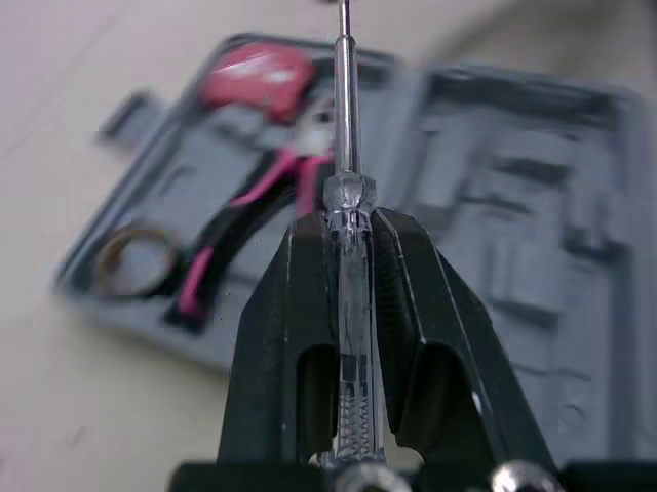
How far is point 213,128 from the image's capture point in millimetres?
252

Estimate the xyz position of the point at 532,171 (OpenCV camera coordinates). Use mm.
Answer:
(106, -39, 207)

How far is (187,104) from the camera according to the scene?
0.26 m

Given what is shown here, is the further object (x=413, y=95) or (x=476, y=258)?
(x=413, y=95)

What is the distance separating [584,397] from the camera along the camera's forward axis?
147 millimetres

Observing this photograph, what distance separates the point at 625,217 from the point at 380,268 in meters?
0.17

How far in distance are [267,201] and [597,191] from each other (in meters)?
0.17

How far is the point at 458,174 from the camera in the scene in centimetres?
21.0

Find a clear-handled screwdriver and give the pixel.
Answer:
(350, 269)

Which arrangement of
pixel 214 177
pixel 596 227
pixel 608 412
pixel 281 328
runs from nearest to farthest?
pixel 281 328 → pixel 608 412 → pixel 596 227 → pixel 214 177

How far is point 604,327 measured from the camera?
0.519ft

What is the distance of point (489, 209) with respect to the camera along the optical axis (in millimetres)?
197

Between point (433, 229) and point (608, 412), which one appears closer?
point (608, 412)

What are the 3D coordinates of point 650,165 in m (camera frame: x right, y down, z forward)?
(0.164, -0.042, 0.201)

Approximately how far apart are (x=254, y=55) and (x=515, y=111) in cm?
17.2

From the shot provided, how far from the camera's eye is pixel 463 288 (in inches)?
2.64

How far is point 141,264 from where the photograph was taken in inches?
7.92

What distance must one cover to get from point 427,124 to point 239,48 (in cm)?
14.4
